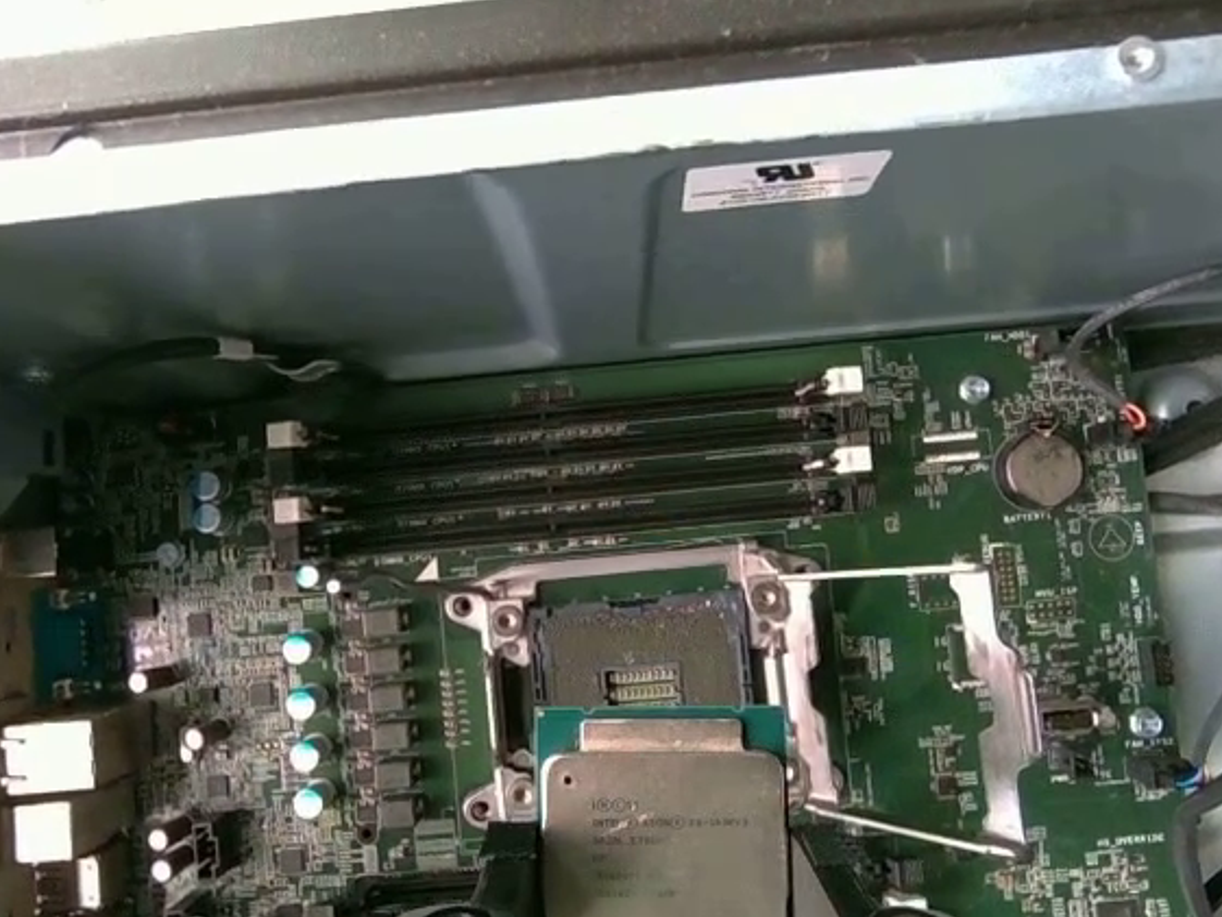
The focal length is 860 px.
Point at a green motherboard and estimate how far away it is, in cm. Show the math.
Position in the image: (343, 517)
Opposite edges: (157, 728), (1167, 646)
Apparent size = √((1167 - 157)² + (728 - 646)²) = 1013 px
Actual size ≈ 27.7 cm
Distance from the camera = focal length · actual size / apparent size = 860 · 27.7 / 1013 = 23.5 cm
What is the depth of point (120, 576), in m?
0.242
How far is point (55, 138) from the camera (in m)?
0.094
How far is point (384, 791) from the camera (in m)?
0.233
